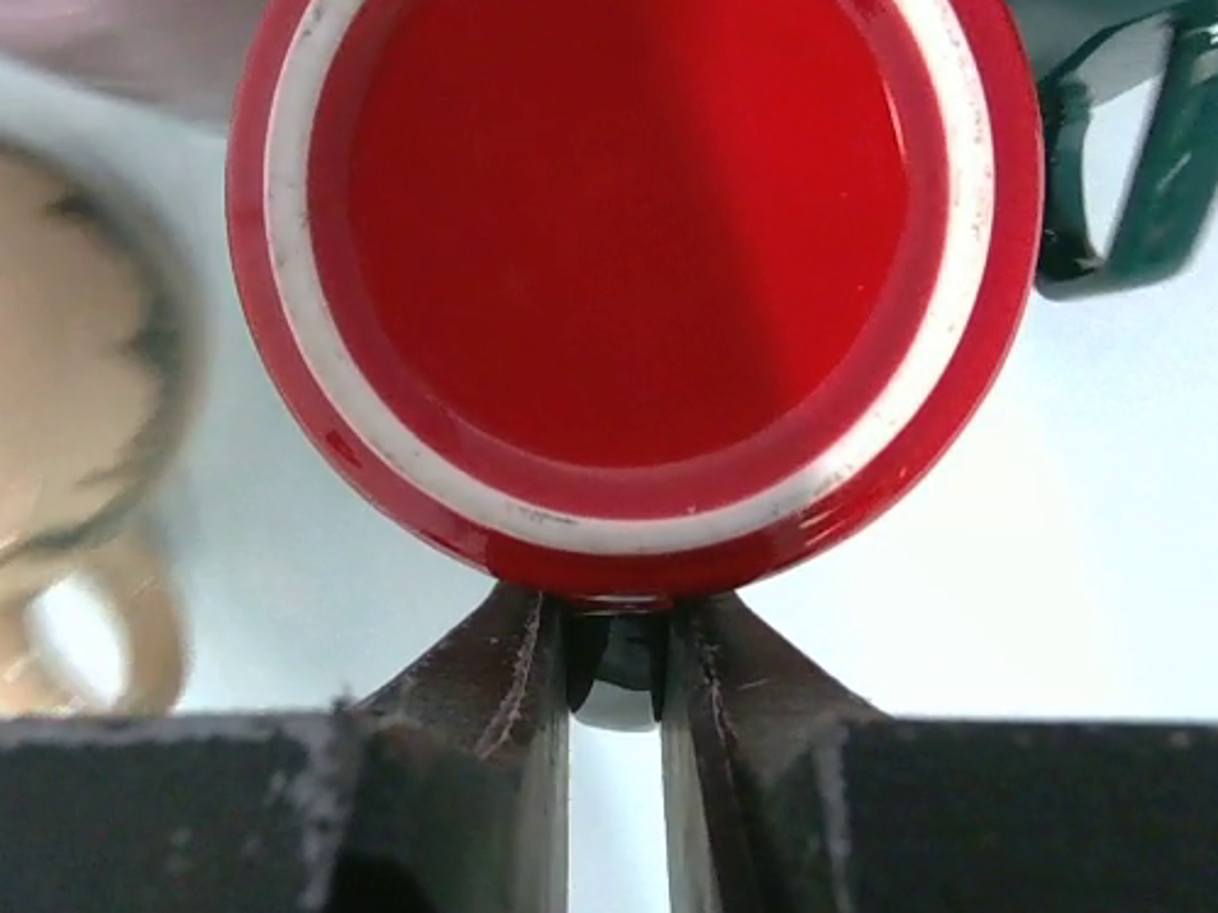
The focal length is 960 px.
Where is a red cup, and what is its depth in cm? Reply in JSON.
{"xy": [640, 150], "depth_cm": 9.9}
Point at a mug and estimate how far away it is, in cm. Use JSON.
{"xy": [10, 316], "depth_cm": 15.8}
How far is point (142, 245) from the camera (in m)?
0.198
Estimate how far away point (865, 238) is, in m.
0.097
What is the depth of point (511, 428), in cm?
10.0
